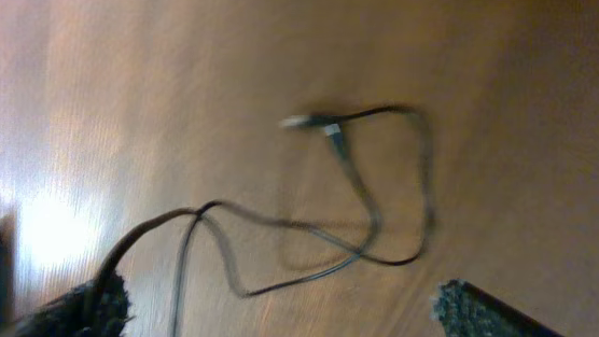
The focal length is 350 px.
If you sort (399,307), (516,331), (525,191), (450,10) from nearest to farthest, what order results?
1. (516,331)
2. (450,10)
3. (525,191)
4. (399,307)

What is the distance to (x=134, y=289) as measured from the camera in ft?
0.951

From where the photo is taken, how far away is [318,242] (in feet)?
0.912

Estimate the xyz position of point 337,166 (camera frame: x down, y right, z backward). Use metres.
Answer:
(-0.002, 0.028, -0.259)

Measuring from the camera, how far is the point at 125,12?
22.8 centimetres

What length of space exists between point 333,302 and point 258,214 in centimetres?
10.1

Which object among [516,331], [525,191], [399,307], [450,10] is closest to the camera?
[516,331]

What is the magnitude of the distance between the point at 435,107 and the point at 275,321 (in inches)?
8.55

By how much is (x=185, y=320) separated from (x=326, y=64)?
242 millimetres

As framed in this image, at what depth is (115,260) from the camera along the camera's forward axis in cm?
28.1

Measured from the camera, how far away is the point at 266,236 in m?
0.276

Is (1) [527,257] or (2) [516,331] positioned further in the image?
(1) [527,257]

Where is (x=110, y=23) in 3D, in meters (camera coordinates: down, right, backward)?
(-0.097, -0.126, -0.229)

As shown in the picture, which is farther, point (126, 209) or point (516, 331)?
point (126, 209)

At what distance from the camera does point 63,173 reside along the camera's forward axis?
26.0cm

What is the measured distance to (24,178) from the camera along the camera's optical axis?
26.0cm

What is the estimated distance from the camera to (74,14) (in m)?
0.227

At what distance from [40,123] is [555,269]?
41.6cm

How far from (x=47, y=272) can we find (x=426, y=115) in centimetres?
32.7

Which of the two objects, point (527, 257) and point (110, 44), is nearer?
point (110, 44)

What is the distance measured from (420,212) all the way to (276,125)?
0.424 feet

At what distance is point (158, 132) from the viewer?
251 mm

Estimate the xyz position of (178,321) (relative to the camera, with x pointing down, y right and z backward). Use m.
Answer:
(0.133, -0.106, -0.300)
